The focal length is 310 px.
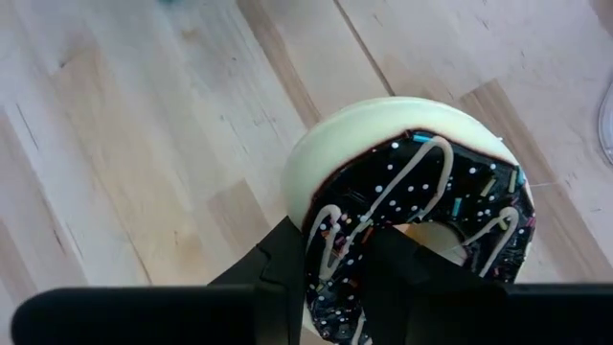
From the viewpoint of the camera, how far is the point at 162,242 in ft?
0.61

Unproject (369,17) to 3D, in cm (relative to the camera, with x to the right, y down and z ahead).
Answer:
(3.1, -7.4, 15.0)

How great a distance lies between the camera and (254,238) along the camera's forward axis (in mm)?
172

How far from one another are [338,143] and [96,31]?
19.4 centimetres

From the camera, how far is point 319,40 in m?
0.16

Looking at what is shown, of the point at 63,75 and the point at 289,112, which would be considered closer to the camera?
the point at 289,112

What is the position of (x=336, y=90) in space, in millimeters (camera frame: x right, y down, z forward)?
(16, -40, 156)

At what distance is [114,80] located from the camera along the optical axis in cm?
18.9

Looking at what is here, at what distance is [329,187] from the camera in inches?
2.92

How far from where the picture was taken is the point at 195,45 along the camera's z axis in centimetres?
17.4

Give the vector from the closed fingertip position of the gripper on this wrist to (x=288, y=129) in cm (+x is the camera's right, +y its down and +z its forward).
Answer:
(-1.9, -4.0, 5.4)

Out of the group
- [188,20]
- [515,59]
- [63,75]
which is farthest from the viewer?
[63,75]

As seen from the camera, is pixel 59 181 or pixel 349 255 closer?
pixel 349 255

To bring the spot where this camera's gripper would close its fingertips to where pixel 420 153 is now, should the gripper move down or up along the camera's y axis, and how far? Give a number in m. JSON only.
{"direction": "up", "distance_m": 0.022}

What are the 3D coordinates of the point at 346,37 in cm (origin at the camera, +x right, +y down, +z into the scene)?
(2.0, -6.5, 15.3)

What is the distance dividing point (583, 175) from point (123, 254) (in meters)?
0.25

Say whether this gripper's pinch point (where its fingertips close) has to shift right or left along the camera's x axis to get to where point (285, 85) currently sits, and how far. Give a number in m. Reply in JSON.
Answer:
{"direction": "left", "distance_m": 0.021}

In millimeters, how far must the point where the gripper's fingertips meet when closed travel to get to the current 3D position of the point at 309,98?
75

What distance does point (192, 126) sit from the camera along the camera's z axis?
0.582 ft

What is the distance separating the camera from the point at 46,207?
20.8 centimetres

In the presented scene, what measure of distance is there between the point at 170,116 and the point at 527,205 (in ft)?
0.57

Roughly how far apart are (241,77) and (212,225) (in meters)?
0.09

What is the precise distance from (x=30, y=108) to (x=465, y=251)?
0.27 m

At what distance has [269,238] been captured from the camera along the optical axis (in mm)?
79

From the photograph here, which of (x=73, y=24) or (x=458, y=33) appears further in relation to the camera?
(x=73, y=24)

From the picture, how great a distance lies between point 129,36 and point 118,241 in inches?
4.93

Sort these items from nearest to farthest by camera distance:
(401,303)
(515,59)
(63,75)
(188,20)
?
(401,303), (515,59), (188,20), (63,75)
